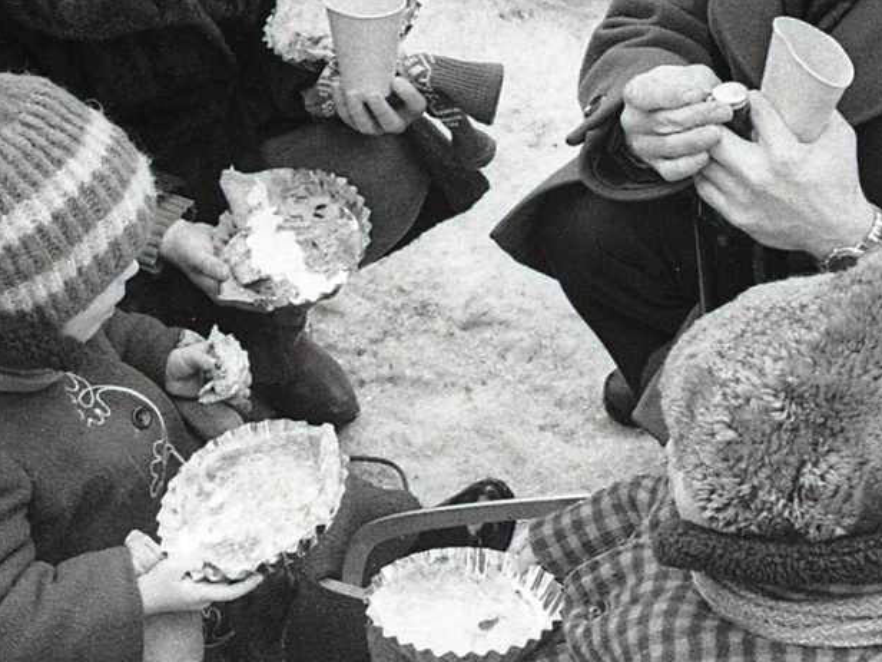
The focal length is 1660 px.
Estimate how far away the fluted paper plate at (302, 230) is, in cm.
272.9
